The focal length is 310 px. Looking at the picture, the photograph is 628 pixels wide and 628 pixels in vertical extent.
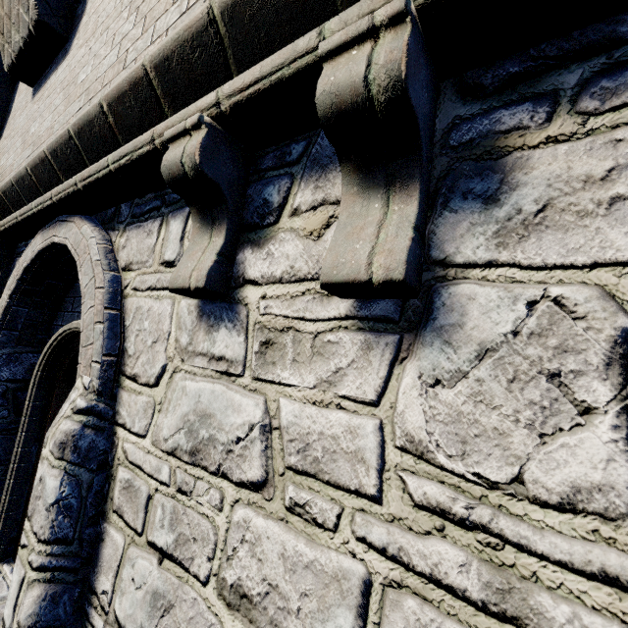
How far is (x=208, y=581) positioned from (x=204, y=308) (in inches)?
50.0

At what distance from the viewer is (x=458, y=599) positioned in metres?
0.86

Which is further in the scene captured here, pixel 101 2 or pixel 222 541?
pixel 101 2

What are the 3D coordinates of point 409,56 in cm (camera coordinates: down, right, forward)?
(-76, 28, 93)

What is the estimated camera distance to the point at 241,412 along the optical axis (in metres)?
1.45

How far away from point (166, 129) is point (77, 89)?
194cm

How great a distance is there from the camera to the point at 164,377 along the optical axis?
186cm

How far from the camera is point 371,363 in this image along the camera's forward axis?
44.6 inches

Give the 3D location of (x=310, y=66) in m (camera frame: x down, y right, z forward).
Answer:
(-0.96, -0.01, 1.21)

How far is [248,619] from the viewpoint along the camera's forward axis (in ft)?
4.01

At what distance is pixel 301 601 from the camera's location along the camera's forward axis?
112 centimetres

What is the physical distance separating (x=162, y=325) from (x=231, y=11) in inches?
64.7

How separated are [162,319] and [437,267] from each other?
5.49 feet

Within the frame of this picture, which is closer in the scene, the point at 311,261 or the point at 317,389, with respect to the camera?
the point at 317,389

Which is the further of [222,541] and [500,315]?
[222,541]

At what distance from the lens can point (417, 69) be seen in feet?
3.25

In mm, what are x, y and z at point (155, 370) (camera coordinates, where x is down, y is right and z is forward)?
(346, -972, 1926)

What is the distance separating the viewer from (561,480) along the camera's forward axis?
79 centimetres

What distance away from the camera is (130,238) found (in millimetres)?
2477

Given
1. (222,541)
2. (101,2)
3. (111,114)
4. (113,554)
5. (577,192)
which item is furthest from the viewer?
(101,2)

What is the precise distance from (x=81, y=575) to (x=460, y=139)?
300cm

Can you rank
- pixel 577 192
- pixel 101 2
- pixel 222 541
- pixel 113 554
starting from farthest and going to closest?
1. pixel 101 2
2. pixel 113 554
3. pixel 222 541
4. pixel 577 192

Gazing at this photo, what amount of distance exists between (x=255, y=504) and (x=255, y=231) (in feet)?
4.17
